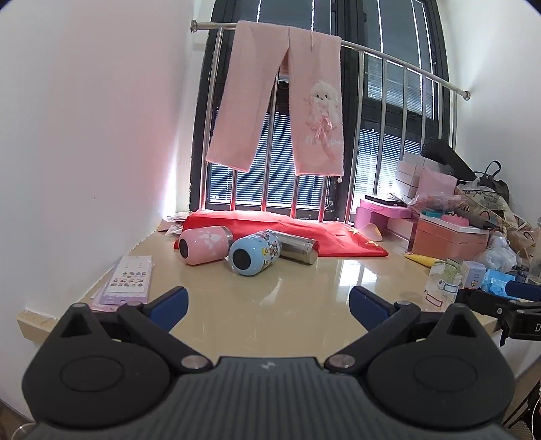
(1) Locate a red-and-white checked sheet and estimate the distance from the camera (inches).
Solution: There isn't a red-and-white checked sheet in this view.
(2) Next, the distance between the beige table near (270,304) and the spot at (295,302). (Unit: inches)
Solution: Roughly 1.8 inches.
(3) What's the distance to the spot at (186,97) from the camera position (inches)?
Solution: Roughly 38.6 inches.
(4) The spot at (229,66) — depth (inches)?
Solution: Roughly 33.5 inches.
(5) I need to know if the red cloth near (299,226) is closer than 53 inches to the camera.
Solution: Yes.
